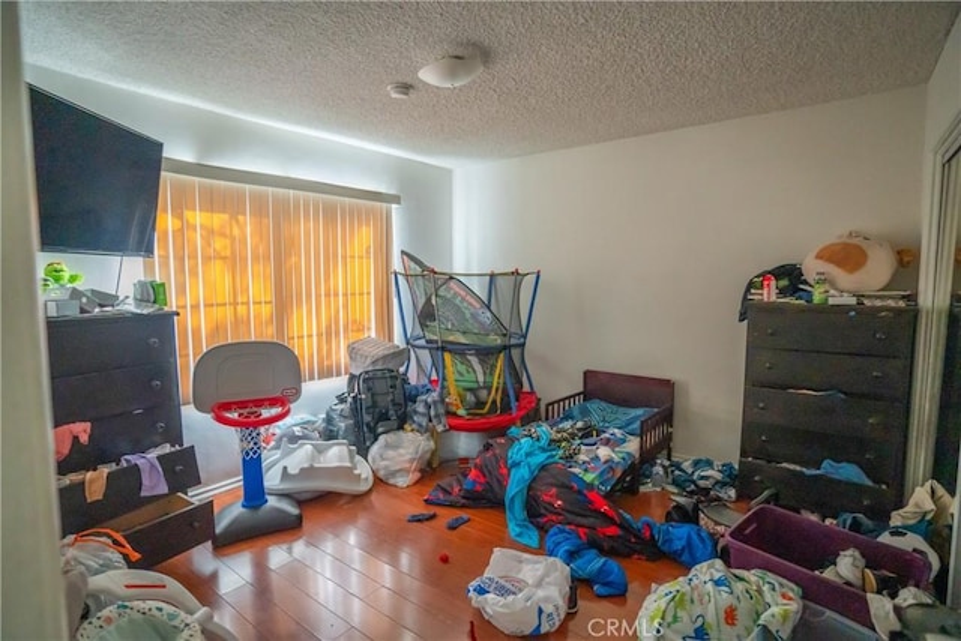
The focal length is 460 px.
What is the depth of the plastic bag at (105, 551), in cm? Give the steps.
Endpoints: (65, 558), (130, 544)
Real size ≈ 20.2 cm
Size in the image = √((130 − 65)² + (558 − 544)²) = 66 px
Depth = focal length × real size / size in the image = 460 × 20.2 / 66 = 140.8 cm
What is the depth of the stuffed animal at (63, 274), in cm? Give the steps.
Endpoints: (41, 278), (83, 278)
Real size ≈ 18.7 cm
Size in the image = 83 − 41 = 42 px
Depth = focal length × real size / size in the image = 460 × 18.7 / 42 = 204.8 cm
